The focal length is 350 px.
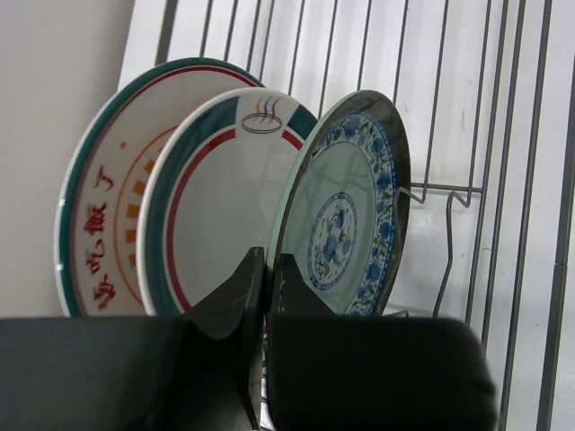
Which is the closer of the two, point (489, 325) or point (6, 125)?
point (489, 325)

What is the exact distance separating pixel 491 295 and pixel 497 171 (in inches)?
3.78

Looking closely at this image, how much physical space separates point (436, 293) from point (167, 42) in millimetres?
373

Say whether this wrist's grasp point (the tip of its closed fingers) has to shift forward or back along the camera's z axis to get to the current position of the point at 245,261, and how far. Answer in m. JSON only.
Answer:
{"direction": "back", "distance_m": 0.024}

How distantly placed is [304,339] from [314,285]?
155 millimetres

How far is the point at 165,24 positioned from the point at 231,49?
0.097 m

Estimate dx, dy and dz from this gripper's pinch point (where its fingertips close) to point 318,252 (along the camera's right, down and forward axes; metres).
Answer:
(0.022, 0.001, 0.034)

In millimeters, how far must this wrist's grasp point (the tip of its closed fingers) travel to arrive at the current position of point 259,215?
84

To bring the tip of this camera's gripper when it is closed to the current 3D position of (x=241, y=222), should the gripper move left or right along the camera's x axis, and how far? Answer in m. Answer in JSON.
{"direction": "left", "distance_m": 0.023}

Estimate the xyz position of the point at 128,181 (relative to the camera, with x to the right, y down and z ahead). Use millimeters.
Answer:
(-80, -19, 177)

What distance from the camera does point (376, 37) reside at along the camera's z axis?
313 millimetres

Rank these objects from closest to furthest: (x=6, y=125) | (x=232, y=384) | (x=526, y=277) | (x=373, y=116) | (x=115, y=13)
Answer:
(x=232, y=384) → (x=373, y=116) → (x=526, y=277) → (x=6, y=125) → (x=115, y=13)

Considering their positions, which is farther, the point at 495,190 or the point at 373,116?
the point at 495,190

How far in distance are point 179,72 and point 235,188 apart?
7.1 cm

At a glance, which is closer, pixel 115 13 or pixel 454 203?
pixel 454 203

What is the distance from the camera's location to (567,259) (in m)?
0.251

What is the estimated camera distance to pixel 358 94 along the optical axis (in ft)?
0.519

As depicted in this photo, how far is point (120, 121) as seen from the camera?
15.9 cm

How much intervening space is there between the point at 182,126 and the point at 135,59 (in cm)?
29.7

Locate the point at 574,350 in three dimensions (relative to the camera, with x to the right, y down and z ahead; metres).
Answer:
(0.201, 0.092, 0.244)

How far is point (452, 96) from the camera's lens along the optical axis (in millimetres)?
289

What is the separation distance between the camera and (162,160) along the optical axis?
6.33 inches

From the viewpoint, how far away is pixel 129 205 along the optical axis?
180 mm

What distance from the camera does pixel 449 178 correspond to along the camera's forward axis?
283 mm

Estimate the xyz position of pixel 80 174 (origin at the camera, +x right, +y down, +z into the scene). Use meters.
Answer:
(-0.085, -0.018, 0.144)

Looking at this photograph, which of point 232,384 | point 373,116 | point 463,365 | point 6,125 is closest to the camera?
point 463,365

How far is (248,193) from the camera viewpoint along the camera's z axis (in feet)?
0.730
